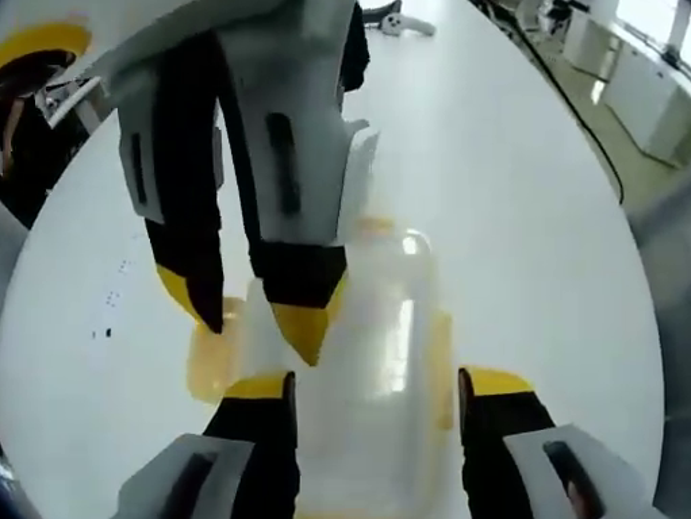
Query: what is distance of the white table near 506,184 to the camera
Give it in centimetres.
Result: 27.0 cm
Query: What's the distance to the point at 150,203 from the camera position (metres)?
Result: 0.085 m
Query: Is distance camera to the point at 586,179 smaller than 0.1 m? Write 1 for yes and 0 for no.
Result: 0
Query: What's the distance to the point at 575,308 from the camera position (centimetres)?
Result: 19.4 cm
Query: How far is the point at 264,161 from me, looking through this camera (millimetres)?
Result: 67 mm
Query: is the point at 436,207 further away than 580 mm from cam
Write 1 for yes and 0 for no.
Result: 0
